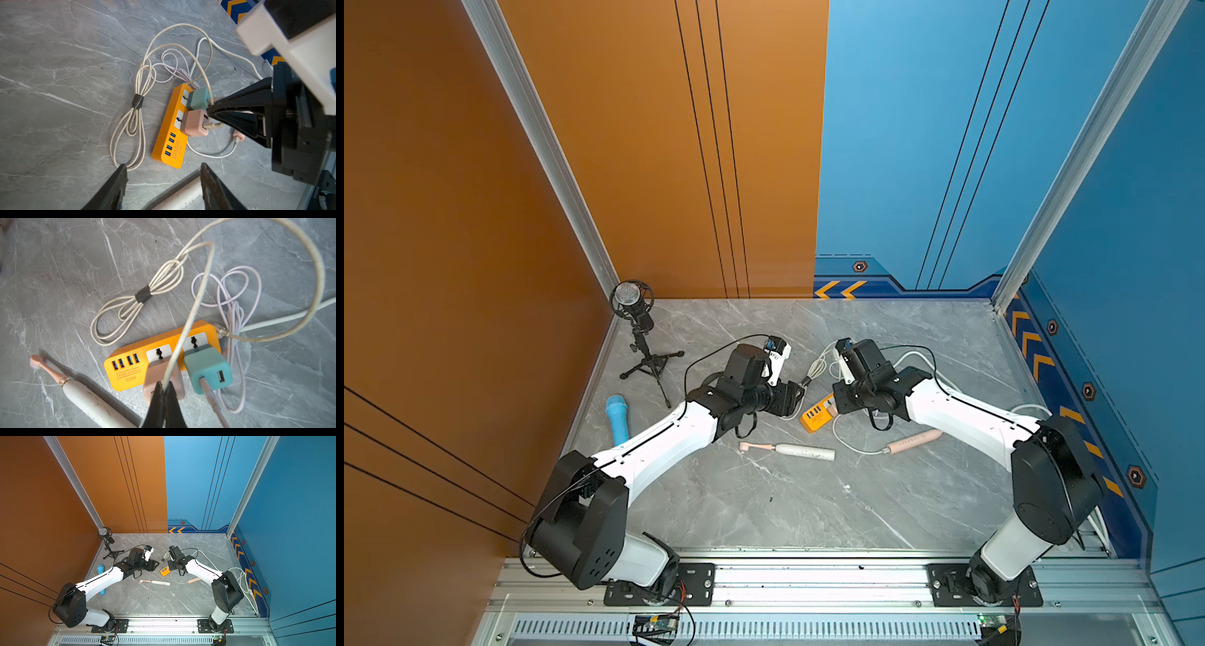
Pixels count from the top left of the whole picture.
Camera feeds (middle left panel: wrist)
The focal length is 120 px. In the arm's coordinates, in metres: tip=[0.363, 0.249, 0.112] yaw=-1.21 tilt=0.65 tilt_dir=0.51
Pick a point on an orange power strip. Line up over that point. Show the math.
Orange power strip: at (131, 372)
Going straight down, the gripper lands at: (171, 365)
Error right in the picture ≈ -0.054 m
Error up in the picture ≈ -0.005 m
Picture right, in the arm's axes = (cos(yaw), sin(yaw)) = (cos(-1.21), sin(-1.21)) = (0.353, -0.936)
Picture up, in the arm's axes = (-sin(yaw), cos(yaw)) = (0.936, 0.353)
Move = error right · picture right + error up · picture up = -0.054 · (0.353, -0.936) + (-0.005) · (0.936, 0.353) = (-0.024, 0.049) m
Goal = tip + move = (0.363, 0.249) + (-0.024, 0.049) = (0.339, 0.298) m
Length of the move = √((-0.024)² + 0.049²) = 0.055 m
Lined up before the move (within 0.02 m)? 0.055 ≥ 0.02, so no
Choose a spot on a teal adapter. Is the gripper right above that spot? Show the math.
Teal adapter: at (207, 369)
Going straight down, the gripper lands at: (171, 365)
Error right in the picture ≈ 0.040 m
Error up in the picture ≈ 0.010 m, ignoring height (the point only appears below the landing spot because of the viewpoint)
Picture right, in the arm's axes = (cos(yaw), sin(yaw)) = (cos(-1.21), sin(-1.21)) = (0.353, -0.936)
Picture up, in the arm's axes = (-sin(yaw), cos(yaw)) = (0.936, 0.353)
Move = error right · picture right + error up · picture up = 0.040 · (0.353, -0.936) + 0.010 · (0.936, 0.353) = (0.023, -0.034) m
Goal = tip + move = (0.363, 0.249) + (0.023, -0.034) = (0.386, 0.215) m
Length of the move = √(0.023² + (-0.034)²) = 0.041 m
Lined up (within 0.02 m)? 0.041 ≥ 0.02, so no
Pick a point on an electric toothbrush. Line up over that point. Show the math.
Electric toothbrush: at (87, 401)
Going straight down, the gripper lands at: (171, 365)
Error right in the picture ≈ -0.128 m
Error up in the picture ≈ -0.050 m
Picture right, in the arm's axes = (cos(yaw), sin(yaw)) = (cos(-1.21), sin(-1.21)) = (0.353, -0.936)
Picture up, in the arm's axes = (-sin(yaw), cos(yaw)) = (0.936, 0.353)
Move = error right · picture right + error up · picture up = -0.128 · (0.353, -0.936) + (-0.050) · (0.936, 0.353) = (-0.092, 0.102) m
Goal = tip + move = (0.363, 0.249) + (-0.092, 0.102) = (0.271, 0.351) m
Length of the move = √((-0.092)² + 0.102²) = 0.137 m
Lined up before the move (within 0.02 m)? 0.137 ≥ 0.02, so no
